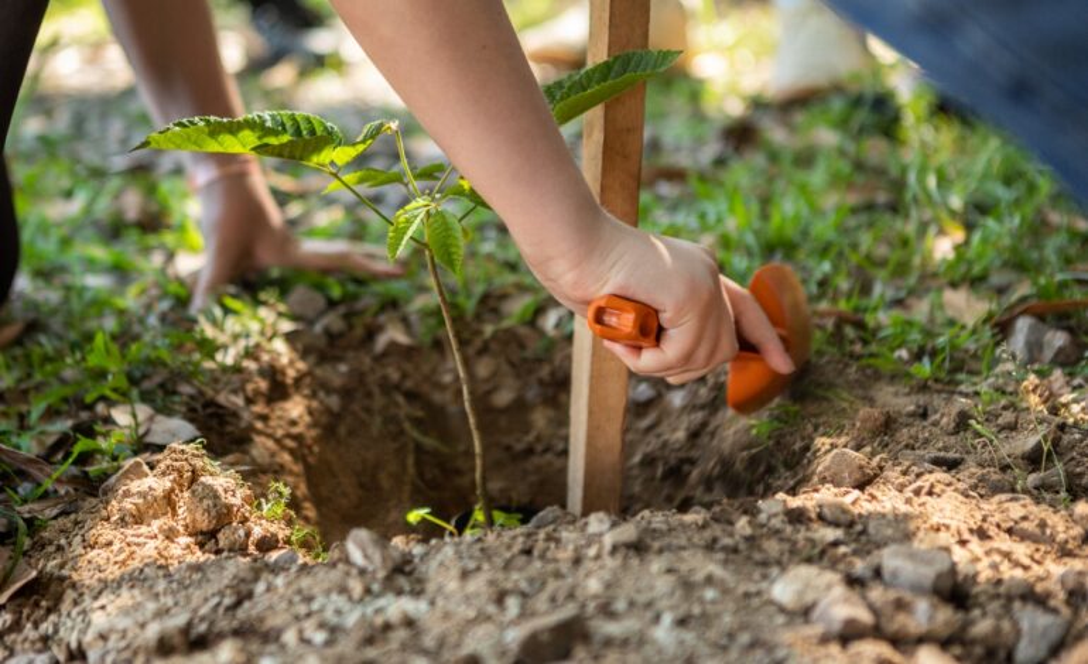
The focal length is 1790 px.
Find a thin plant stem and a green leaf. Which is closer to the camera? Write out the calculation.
Thin plant stem: at (465, 390), depth ≈ 111.5 cm
Green leaf: at (247, 134), depth ≈ 99.0 cm
Comparison: 99.0 < 111.5
Closer to the camera: green leaf
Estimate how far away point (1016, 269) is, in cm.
139.3
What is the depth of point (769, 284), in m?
1.175
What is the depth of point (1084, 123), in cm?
89.2
